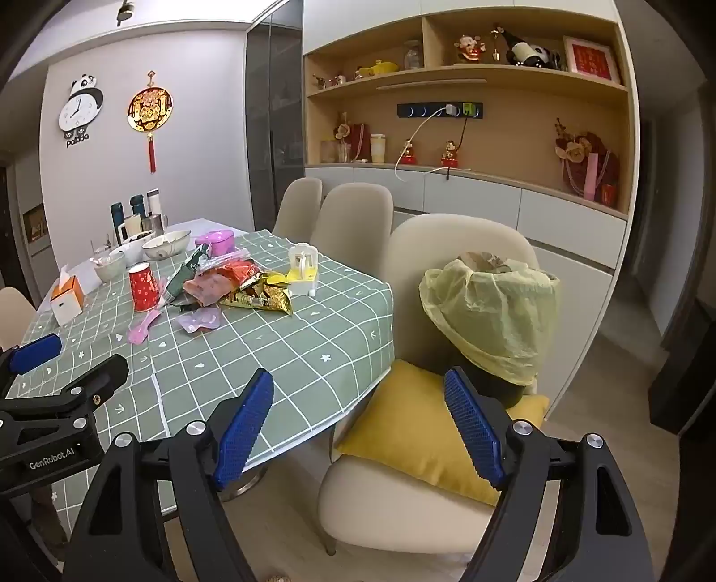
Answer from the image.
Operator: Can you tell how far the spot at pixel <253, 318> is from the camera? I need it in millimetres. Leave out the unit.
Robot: 430
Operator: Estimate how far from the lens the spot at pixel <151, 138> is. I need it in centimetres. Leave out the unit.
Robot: 133.8
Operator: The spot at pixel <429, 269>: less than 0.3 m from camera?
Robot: No.
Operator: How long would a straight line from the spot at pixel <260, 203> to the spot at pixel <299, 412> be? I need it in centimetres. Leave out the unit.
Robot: 216.9
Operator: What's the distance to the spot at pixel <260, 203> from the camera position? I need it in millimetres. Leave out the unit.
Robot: 2090
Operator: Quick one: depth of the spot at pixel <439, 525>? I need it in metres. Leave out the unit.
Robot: 0.384
